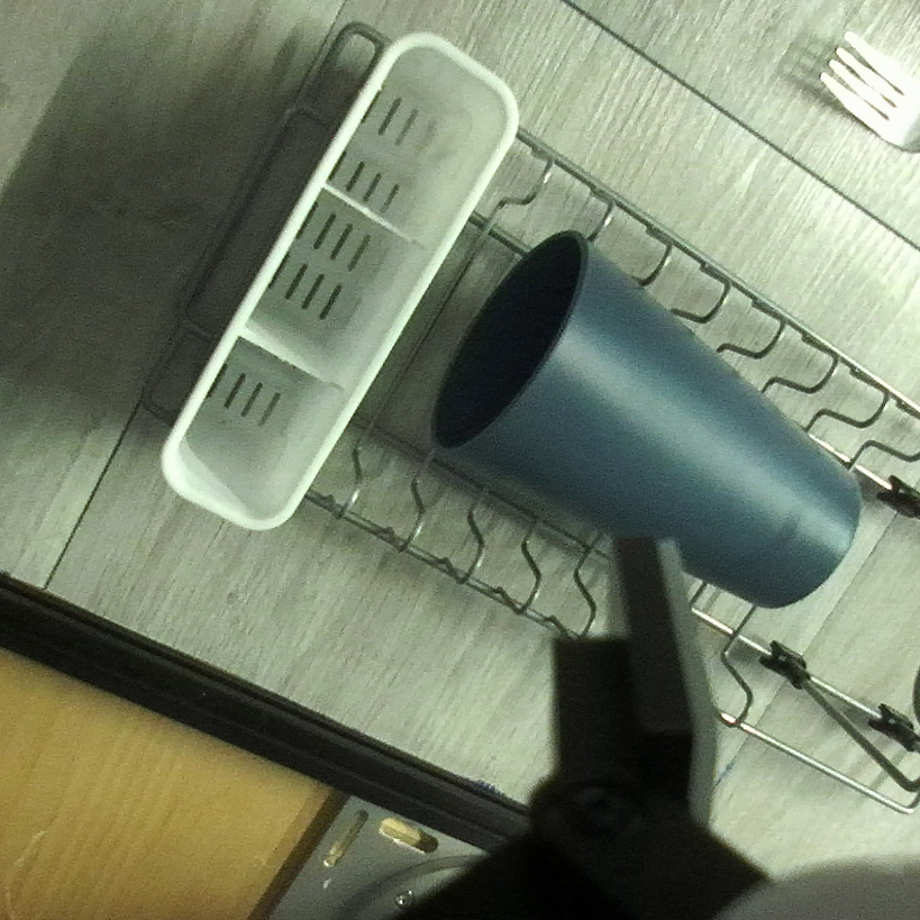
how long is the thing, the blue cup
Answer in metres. I make the blue cup about 0.159m.
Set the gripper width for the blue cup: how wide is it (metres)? Looks like 0.073m.
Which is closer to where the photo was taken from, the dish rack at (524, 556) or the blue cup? The blue cup sits closer.
